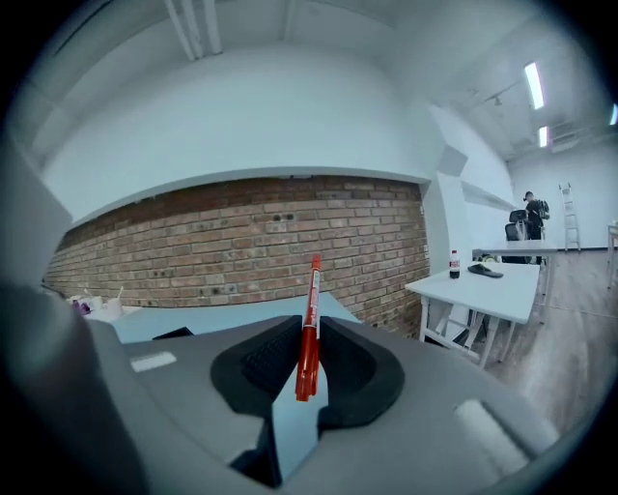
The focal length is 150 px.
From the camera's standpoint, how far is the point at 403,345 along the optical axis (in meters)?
0.062

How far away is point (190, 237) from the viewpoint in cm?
64.6

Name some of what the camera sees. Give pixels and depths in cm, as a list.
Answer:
- red marker (310, 329): 10.1 cm

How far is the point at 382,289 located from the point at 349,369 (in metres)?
0.908

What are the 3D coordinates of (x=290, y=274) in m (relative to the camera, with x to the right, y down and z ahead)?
(-0.103, 0.143, 0.742)

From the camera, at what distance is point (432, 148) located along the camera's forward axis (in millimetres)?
723

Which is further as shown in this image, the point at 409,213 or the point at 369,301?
the point at 409,213

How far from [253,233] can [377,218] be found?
2.372ft

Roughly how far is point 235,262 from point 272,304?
0.281 metres

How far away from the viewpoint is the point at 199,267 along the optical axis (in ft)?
2.138

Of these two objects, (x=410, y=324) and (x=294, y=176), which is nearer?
(x=294, y=176)

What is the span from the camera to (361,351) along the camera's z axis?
0.065m

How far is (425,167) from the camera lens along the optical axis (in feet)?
2.636

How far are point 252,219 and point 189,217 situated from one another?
0.357 meters

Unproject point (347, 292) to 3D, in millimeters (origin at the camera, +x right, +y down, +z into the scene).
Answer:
(210, 262, 796)

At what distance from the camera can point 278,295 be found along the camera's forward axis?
0.726 meters

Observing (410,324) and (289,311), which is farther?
(410,324)

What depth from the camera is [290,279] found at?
0.740 metres
